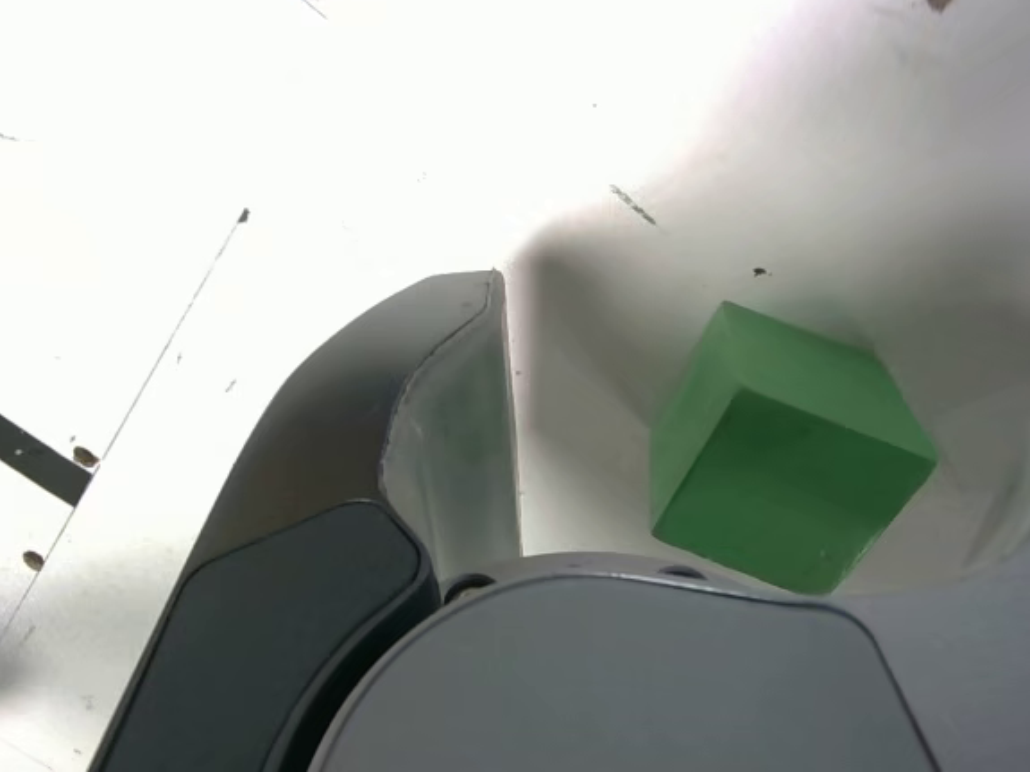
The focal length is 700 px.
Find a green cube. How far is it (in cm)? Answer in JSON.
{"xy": [785, 446], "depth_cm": 13.0}
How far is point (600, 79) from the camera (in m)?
0.145
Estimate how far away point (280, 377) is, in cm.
19.6
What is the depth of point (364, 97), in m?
0.156
